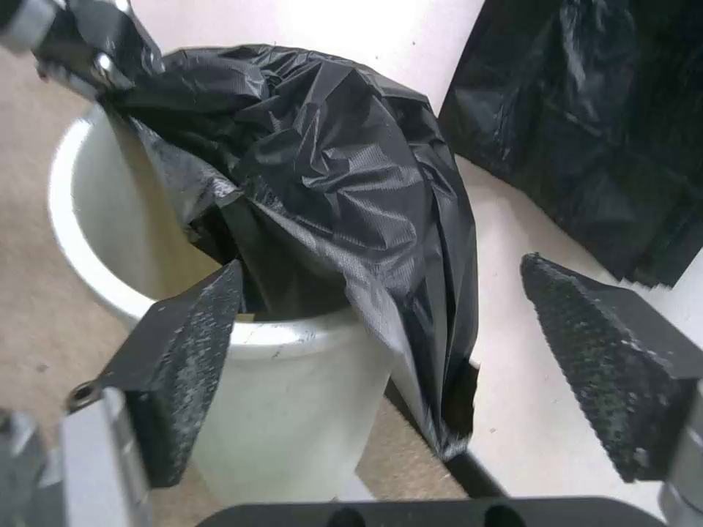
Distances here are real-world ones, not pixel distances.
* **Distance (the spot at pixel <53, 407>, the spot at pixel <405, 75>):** 63.4 cm
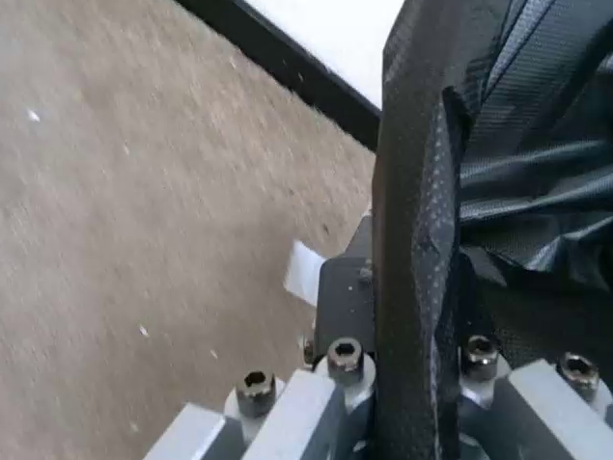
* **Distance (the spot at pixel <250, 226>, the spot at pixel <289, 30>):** 18.9 cm
